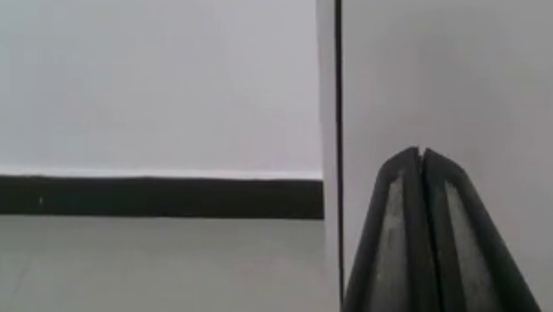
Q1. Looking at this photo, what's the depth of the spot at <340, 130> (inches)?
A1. Estimated at 12.8 inches.

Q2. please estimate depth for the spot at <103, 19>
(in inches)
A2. It's roughly 22.8 inches from the lens.

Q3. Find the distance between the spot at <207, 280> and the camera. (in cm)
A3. Depth: 66.5 centimetres.

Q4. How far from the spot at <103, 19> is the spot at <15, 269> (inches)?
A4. They're about 12.1 inches apart.

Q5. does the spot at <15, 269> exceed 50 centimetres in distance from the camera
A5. yes

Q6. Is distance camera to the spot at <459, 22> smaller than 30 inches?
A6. yes

